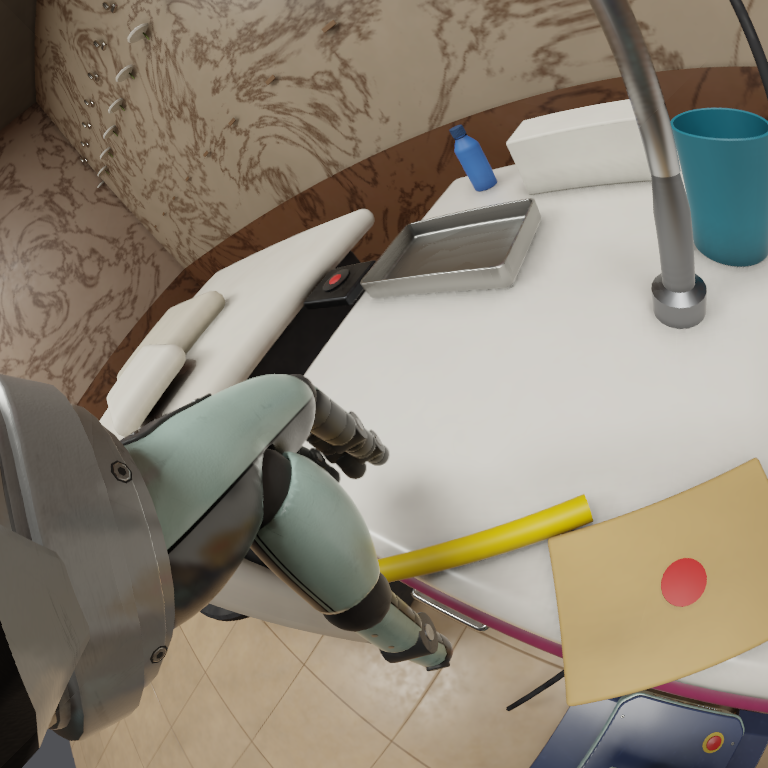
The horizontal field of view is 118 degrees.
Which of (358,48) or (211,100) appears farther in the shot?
(211,100)

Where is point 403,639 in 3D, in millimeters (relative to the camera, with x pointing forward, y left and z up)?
(102, -6, -83)

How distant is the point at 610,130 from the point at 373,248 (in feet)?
3.637

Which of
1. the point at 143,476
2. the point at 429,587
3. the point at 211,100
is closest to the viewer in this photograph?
the point at 143,476

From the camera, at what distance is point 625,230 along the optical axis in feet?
1.046

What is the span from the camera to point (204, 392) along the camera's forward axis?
525 millimetres

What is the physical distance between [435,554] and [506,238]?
37.4 centimetres

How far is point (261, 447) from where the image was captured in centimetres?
8.5

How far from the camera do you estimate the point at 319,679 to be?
100.0 centimetres

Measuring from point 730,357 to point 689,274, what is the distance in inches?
2.62

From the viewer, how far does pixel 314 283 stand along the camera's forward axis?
2.050ft

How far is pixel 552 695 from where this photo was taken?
2.140ft

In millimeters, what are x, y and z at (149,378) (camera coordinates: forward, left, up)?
(566, 411, 10)

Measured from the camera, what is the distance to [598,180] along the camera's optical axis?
0.387 metres

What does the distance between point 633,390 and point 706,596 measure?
14.8 cm

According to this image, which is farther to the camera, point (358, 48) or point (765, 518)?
point (358, 48)

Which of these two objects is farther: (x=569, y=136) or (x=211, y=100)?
(x=211, y=100)

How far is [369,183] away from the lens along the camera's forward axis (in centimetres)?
109.0

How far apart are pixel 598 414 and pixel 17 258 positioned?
315.4 centimetres

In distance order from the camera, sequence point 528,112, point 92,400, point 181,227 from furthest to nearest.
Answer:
point 92,400, point 181,227, point 528,112

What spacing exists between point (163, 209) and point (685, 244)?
2.562 meters

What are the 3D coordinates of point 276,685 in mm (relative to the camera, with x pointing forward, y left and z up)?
(1046, 406, -1139)

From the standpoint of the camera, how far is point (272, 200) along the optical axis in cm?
139.5
